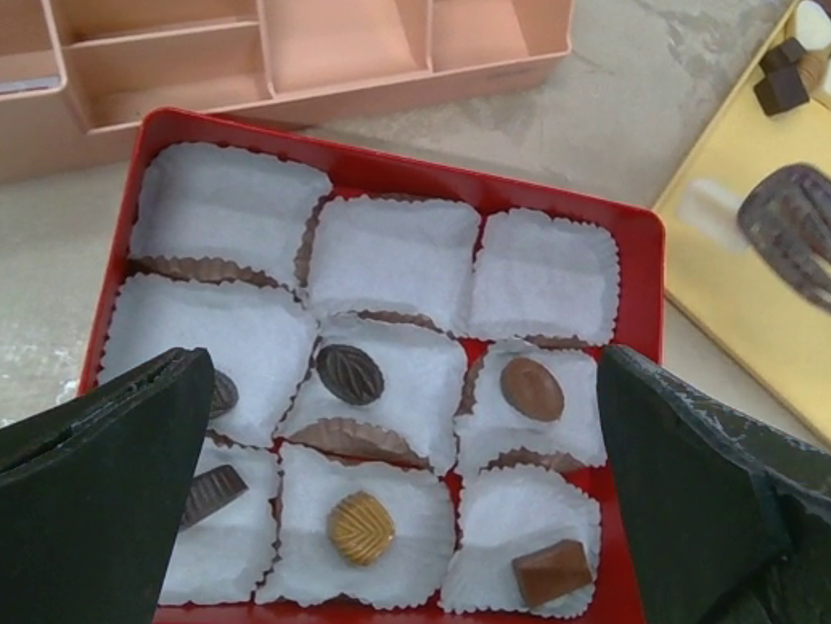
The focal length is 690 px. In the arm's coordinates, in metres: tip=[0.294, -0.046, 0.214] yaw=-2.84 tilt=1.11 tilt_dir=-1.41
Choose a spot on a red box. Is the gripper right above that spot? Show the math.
Red box: pixel (364, 171)
Going straight down, the gripper lands at: (303, 399)
Offset right in the image ≈ 0.020 m
Offset up in the image ≈ 0.106 m
Image right, in the arm's axes = (cos(yaw), sin(yaw)) = (cos(-2.84), sin(-2.84)) = (-0.955, -0.297)
Image up, in the arm's axes = (-sin(yaw), cos(yaw)) = (0.297, -0.955)
Move = offset right * image right + offset up * image up = 0.020 * (-0.955, -0.297) + 0.106 * (0.297, -0.955) = (0.012, -0.107) m
Target = tip + move = (0.294, -0.046) + (0.012, -0.107) = (0.306, -0.153) m
Length of the move = sqrt(0.012^2 + (-0.107)^2) = 0.108 m
Lined up (within 0.02 m)? 0.108 >= 0.02, so no
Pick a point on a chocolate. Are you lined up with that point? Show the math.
Chocolate: pixel (349, 372)
Going straight down, the gripper lands at: (303, 399)
Offset right in the image ≈ 0.022 m
Offset up in the image ≈ 0.013 m
Image right, in the arm's axes = (cos(yaw), sin(yaw)) = (cos(-2.84), sin(-2.84)) = (-0.955, -0.297)
Image up, in the arm's axes = (-sin(yaw), cos(yaw)) = (0.297, -0.955)
Move = offset right * image right + offset up * image up = 0.022 * (-0.955, -0.297) + 0.013 * (0.297, -0.955) = (-0.017, -0.019) m
Target = tip + move = (0.294, -0.046) + (-0.017, -0.019) = (0.277, -0.065) m
Length of the move = sqrt((-0.017)^2 + (-0.019)^2) = 0.025 m
Lined up (within 0.02 m)? 0.025 >= 0.02, so no
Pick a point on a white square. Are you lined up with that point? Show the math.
White square: pixel (391, 243)
Going straight down, the gripper lands at: (303, 399)
Offset right in the image ≈ 0.038 m
Offset up in the image ≈ 0.076 m
Image right, in the arm's axes = (cos(yaw), sin(yaw)) = (cos(-2.84), sin(-2.84)) = (-0.955, -0.297)
Image up, in the arm's axes = (-sin(yaw), cos(yaw)) = (0.297, -0.955)
Move = offset right * image right + offset up * image up = 0.038 * (-0.955, -0.297) + 0.076 * (0.297, -0.955) = (-0.014, -0.084) m
Target = tip + move = (0.294, -0.046) + (-0.014, -0.084) = (0.280, -0.130) m
Length of the move = sqrt((-0.014)^2 + (-0.084)^2) = 0.085 m
Lined up (within 0.02 m)? 0.085 >= 0.02, so no
